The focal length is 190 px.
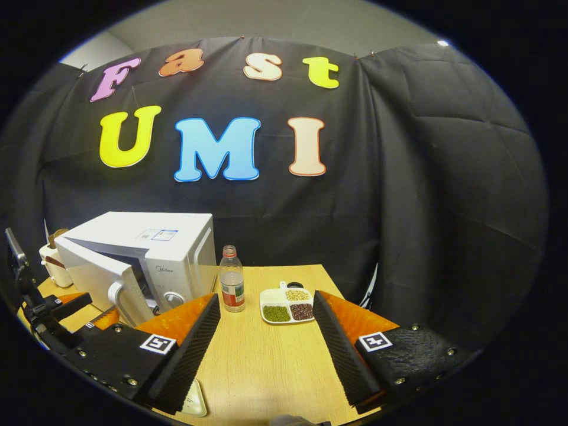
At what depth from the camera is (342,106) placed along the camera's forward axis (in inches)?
28.94

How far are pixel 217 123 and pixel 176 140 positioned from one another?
0.181 meters

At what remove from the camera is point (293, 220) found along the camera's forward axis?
2.493 ft

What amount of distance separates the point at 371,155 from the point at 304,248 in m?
0.578

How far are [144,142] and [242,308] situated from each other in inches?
30.79

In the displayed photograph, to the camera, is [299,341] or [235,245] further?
[235,245]

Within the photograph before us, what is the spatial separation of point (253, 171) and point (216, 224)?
0.903 ft

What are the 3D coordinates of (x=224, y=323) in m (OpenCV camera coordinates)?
(-0.141, 0.316, 0.381)

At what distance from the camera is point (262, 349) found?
1.025 ft

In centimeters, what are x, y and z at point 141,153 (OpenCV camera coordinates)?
(-57.1, -28.4, 57.1)

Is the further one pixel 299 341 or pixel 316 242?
pixel 316 242

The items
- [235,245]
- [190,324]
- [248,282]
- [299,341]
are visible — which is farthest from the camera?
[235,245]

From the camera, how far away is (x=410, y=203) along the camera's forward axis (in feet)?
2.104

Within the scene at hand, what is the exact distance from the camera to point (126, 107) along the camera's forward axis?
48.7 cm

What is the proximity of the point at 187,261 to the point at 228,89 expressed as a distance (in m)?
0.766

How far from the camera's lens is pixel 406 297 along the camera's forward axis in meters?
0.614

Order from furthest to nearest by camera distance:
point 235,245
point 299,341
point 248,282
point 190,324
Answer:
point 235,245
point 248,282
point 299,341
point 190,324

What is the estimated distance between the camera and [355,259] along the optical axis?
33.60 inches

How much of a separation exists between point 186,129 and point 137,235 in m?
0.525

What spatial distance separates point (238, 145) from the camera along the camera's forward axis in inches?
26.42

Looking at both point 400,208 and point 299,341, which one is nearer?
point 299,341

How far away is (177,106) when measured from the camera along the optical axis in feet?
1.874

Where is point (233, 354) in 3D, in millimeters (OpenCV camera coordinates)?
(-98, 344, 287)
